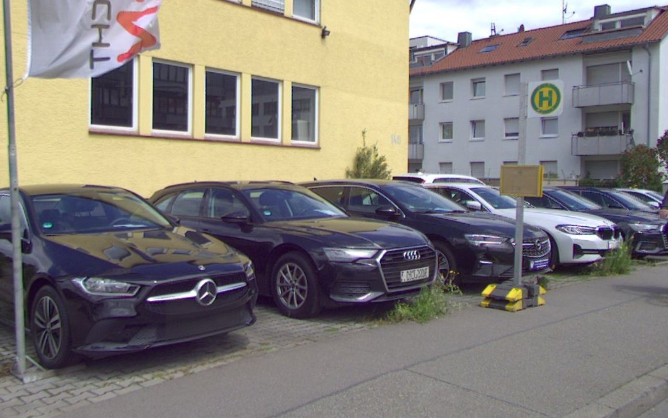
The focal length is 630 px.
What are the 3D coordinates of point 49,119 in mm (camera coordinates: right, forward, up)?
(-5536, 11693, 1680)

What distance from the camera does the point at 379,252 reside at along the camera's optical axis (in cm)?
650

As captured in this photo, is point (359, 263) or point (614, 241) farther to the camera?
point (614, 241)

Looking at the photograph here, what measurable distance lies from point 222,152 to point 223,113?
19.4ft

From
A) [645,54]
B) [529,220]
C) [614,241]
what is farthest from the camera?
[645,54]

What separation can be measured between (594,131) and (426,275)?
34048mm

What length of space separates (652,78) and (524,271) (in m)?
33.0

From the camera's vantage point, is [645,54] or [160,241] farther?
[645,54]

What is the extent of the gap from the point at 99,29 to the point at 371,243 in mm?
3300

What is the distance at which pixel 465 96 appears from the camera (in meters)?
44.3

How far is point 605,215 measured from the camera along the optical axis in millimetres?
11029

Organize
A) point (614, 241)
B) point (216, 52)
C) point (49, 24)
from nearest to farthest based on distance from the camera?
point (49, 24), point (614, 241), point (216, 52)

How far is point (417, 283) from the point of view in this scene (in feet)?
22.7

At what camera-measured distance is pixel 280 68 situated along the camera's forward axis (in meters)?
16.8

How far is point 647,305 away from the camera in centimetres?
802

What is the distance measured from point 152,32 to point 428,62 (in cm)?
4373

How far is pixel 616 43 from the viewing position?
124 ft

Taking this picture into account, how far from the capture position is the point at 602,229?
34.5ft

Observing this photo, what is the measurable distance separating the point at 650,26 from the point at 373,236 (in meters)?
37.3

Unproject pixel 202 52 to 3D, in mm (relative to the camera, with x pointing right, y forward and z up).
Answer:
(-3109, 14642, 3574)

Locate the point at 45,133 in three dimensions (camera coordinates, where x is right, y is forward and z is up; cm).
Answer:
(-560, 1164, 141)

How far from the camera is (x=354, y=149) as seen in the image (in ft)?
63.8

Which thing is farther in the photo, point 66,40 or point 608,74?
point 608,74
